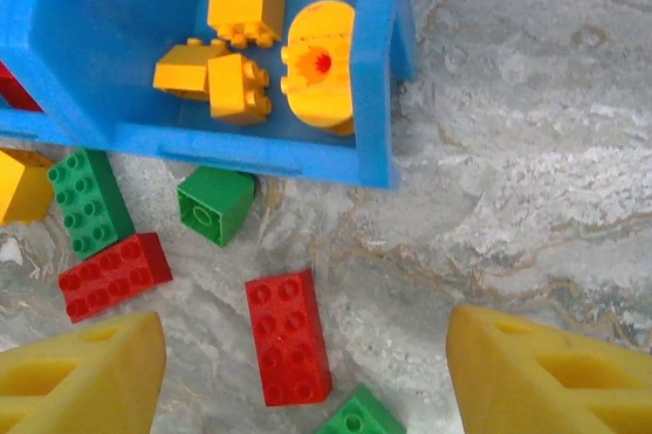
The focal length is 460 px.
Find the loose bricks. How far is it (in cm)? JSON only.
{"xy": [288, 335], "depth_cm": 23.1}
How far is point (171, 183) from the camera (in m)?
0.282
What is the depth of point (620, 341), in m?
0.203
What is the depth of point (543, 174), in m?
0.219
